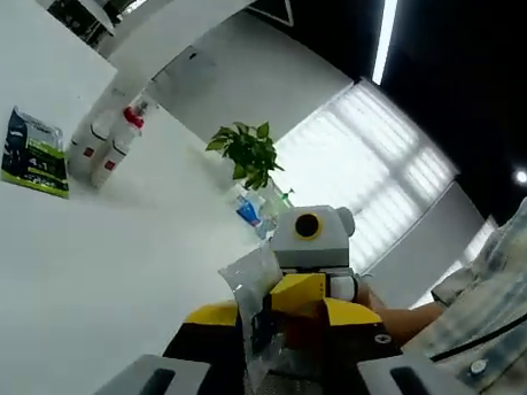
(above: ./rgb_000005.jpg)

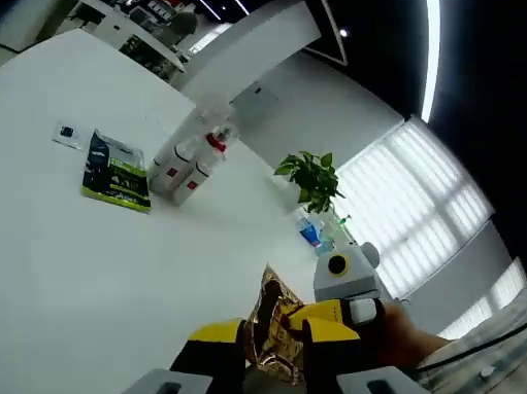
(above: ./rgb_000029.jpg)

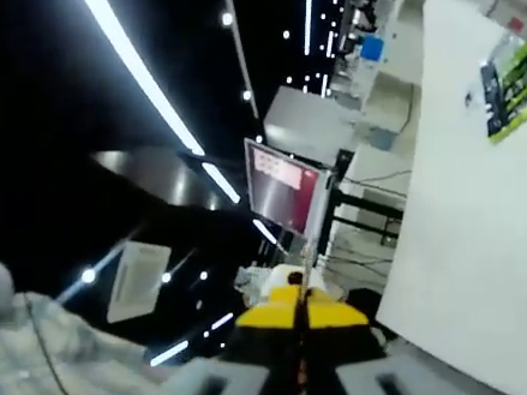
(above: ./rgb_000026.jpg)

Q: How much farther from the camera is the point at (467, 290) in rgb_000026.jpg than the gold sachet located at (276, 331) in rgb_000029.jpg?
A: 7 cm
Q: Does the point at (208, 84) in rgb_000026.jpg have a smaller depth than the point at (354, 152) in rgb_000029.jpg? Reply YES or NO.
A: NO
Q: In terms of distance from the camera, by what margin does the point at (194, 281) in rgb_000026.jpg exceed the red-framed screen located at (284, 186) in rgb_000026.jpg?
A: 364 cm
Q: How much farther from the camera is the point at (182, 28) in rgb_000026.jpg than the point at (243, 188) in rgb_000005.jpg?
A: 69 cm
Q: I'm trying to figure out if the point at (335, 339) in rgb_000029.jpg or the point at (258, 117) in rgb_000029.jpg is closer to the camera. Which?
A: the point at (335, 339) in rgb_000029.jpg
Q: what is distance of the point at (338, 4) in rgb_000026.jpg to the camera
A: 426 cm
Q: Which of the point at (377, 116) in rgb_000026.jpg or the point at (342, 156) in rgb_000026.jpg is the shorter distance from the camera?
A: the point at (377, 116) in rgb_000026.jpg
